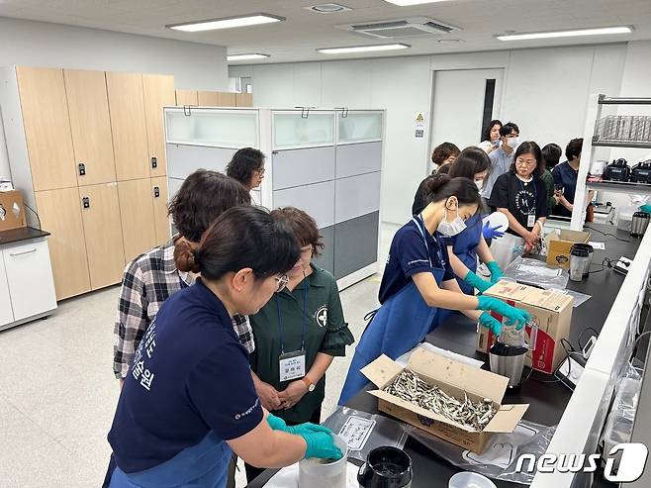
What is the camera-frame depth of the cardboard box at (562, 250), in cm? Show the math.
Edges: (546, 241), (588, 241)
Actual size parallel to the image plane: about 25.6 cm
Apparent size = 588 - 546 = 42 px
Focal length: about 480 px
Distance from the camera = focal length * actual size / apparent size = 480 * 25.6 / 42 = 292.6 cm
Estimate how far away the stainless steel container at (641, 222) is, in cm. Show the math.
Edges: (639, 211), (639, 237)
Actual size parallel to the image plane: about 20.3 cm
Apparent size = 237 - 211 = 26 px
Distance from the camera = focal length * actual size / apparent size = 480 * 20.3 / 26 = 374.8 cm
